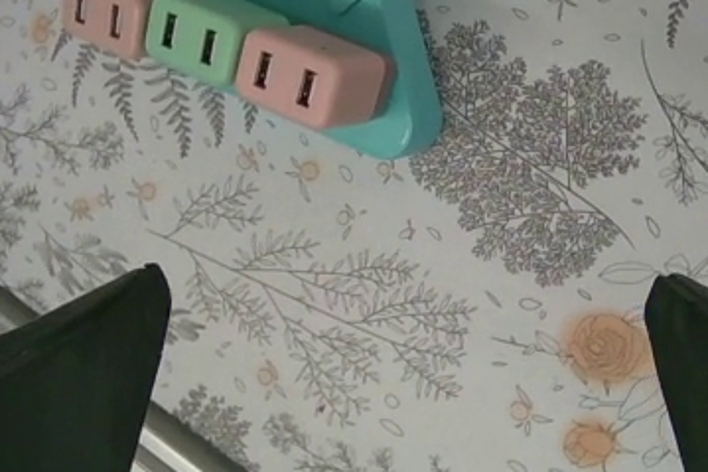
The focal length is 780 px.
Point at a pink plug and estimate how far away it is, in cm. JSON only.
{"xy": [300, 72], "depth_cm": 25.9}
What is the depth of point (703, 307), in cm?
12.3
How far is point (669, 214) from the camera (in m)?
0.30
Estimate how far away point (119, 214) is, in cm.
38.5
